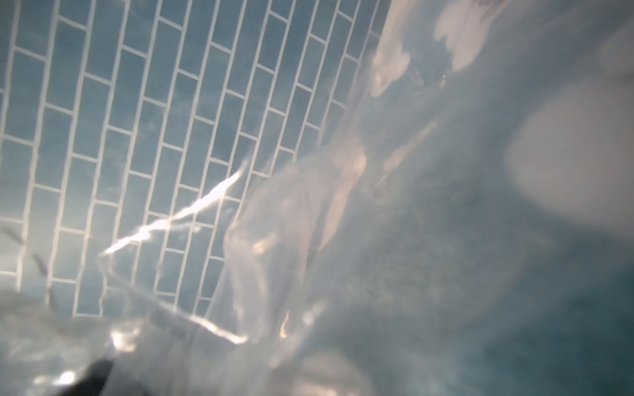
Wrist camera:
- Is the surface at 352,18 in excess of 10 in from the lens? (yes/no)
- Yes
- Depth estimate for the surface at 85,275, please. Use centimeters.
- 41.8 cm
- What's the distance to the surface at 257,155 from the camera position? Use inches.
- 18.4 in
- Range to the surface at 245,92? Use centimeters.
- 43.6 cm
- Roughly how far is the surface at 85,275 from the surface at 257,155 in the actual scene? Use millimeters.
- 383 mm
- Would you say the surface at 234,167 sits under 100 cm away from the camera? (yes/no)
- Yes
